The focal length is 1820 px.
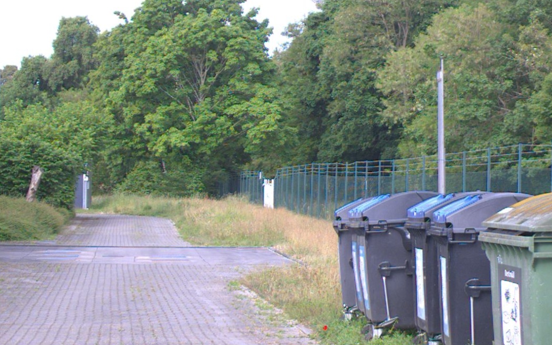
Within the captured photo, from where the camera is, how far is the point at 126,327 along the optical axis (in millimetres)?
20308

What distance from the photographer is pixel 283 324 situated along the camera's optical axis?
21.8 meters

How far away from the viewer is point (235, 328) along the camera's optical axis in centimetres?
2119

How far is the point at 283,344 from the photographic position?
18559mm

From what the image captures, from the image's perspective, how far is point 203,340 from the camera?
18947mm

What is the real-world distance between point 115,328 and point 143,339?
69.3 inches

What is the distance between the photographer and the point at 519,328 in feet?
35.8

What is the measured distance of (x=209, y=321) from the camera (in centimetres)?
2196

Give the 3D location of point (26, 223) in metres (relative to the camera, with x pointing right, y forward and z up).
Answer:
(-7.19, 52.80, -1.46)

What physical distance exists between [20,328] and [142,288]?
8793mm

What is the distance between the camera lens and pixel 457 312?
14538 millimetres

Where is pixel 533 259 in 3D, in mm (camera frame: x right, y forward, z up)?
(1491, 10500, -498)

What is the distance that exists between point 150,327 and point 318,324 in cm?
214

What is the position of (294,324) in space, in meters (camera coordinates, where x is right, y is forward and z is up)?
(0.22, 21.57, -1.78)

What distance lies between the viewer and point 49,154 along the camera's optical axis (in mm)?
69305
